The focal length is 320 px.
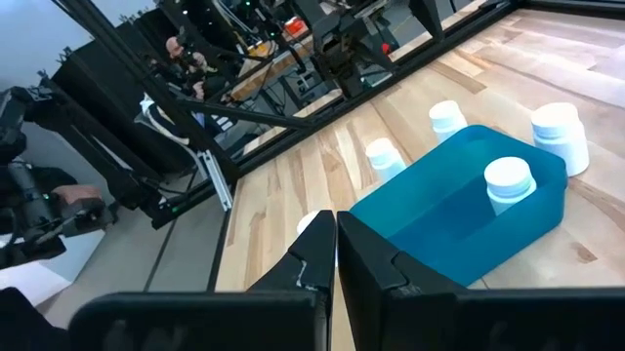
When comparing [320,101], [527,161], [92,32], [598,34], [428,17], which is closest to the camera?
[527,161]

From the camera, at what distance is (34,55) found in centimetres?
340.3

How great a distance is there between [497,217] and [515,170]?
47 millimetres

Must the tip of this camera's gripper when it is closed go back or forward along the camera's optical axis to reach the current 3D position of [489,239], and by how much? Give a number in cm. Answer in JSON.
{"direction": "forward", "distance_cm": 17.1}

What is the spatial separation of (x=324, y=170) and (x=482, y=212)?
0.309 metres

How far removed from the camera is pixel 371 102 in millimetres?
707

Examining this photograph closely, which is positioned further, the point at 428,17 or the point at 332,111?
the point at 332,111

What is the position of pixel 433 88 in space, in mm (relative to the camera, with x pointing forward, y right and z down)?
(608, 235, -165)

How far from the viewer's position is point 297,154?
72.5 centimetres

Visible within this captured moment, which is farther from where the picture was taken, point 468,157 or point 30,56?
point 30,56

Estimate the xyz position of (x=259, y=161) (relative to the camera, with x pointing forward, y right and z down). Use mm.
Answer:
(788, -126, -32)

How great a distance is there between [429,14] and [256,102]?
1498 millimetres

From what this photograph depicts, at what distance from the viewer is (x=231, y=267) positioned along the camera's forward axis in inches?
21.39

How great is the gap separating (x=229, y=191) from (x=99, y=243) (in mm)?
3875

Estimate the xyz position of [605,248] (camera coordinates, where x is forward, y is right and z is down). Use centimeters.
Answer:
(26.3, 24.7, 6.2)

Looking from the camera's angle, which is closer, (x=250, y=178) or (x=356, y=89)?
(x=356, y=89)

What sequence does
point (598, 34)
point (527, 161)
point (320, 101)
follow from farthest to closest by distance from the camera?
point (320, 101)
point (598, 34)
point (527, 161)

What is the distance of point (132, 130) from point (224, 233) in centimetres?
331.0

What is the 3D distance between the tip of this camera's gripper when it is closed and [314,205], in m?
0.433

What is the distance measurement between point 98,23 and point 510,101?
2.422ft

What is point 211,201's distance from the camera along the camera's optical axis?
807 mm

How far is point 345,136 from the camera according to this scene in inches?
26.06

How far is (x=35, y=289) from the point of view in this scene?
3.286 m

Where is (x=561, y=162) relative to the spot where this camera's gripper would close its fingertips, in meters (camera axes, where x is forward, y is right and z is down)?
(0.155, 0.200, -0.028)

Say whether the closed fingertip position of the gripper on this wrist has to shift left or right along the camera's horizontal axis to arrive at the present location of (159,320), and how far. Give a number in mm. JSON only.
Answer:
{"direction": "left", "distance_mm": 27}

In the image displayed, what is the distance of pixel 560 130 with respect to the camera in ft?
0.964

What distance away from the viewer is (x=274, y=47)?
1.822 metres
